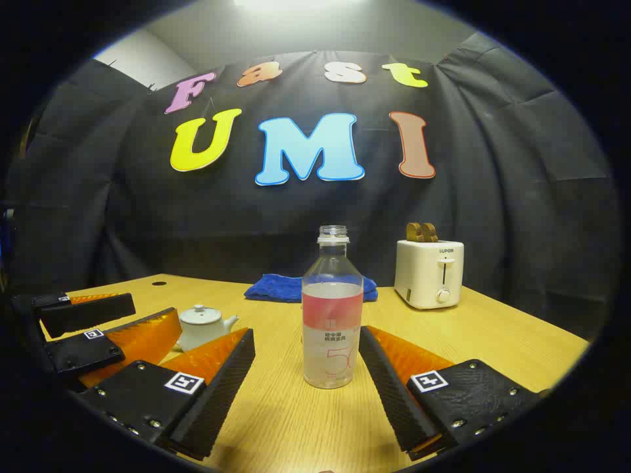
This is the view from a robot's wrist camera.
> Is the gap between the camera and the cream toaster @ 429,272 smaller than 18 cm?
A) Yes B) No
B) No
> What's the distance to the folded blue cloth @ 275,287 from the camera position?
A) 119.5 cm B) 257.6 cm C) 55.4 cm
C) 55.4 cm
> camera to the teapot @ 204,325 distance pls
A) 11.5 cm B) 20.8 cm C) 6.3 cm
B) 20.8 cm
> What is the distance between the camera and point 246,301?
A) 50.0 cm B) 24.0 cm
A) 50.0 cm
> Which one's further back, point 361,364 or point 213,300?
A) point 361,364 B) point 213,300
B) point 213,300
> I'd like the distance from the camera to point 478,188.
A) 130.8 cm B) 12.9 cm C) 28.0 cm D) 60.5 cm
D) 60.5 cm
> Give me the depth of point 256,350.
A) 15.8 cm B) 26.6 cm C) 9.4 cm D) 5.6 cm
B) 26.6 cm
